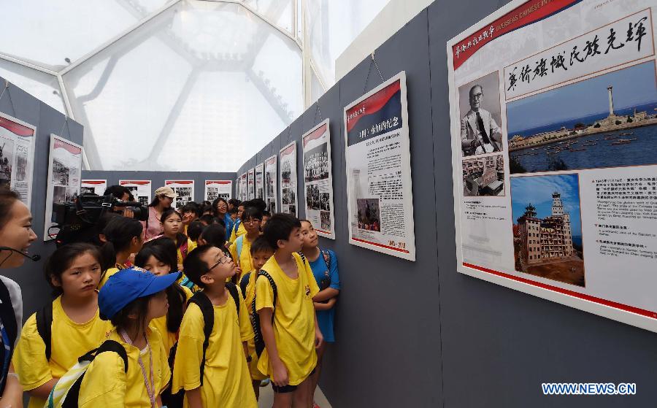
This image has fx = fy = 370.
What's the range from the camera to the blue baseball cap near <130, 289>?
about 1.131 metres
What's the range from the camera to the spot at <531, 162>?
about 0.951 metres
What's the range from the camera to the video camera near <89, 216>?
about 2.221 metres
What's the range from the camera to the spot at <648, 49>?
about 0.768 metres
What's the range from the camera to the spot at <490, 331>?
about 1.086 metres
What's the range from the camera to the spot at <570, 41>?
about 0.874 metres
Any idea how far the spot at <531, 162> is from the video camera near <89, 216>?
about 2.336 metres
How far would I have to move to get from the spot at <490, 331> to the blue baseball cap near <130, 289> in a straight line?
about 1.087 metres
